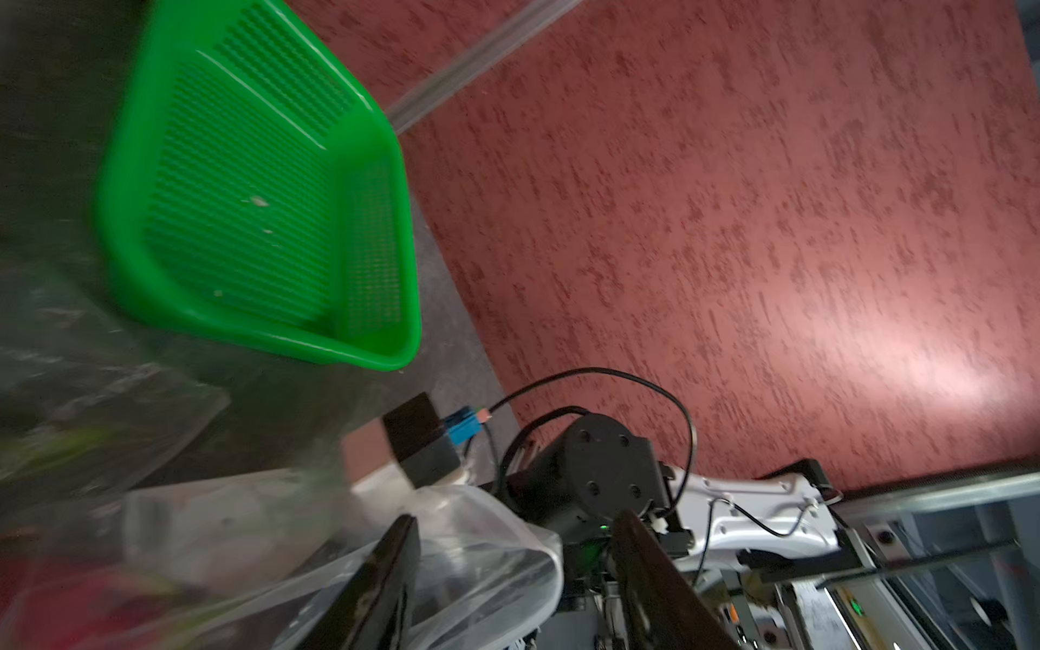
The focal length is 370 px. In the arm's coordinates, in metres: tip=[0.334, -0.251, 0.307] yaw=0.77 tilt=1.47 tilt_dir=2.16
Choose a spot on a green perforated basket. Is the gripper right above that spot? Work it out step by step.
Green perforated basket: pixel (254, 215)
Spot straight below the gripper: below the image
Offset right in the image ≈ -0.089 m
Offset up in the image ≈ 0.326 m
Image right, in the arm's axes = (cos(yaw), sin(yaw)) = (cos(0.77), sin(0.77)) = (0.718, 0.696)
Image up, in the arm's axes = (-sin(yaw), cos(yaw)) = (-0.696, 0.718)
Move = offset right × image right + offset up × image up = -0.089 × (0.718, 0.696) + 0.326 × (-0.696, 0.718) = (-0.291, 0.172) m
New position = tip + move = (0.334, -0.251) + (-0.291, 0.172) = (0.043, -0.079) m
Distance to move = √((-0.291)² + 0.172²) = 0.338 m
Lined up (within 0.02 m)? 0.338 ≥ 0.02, so no
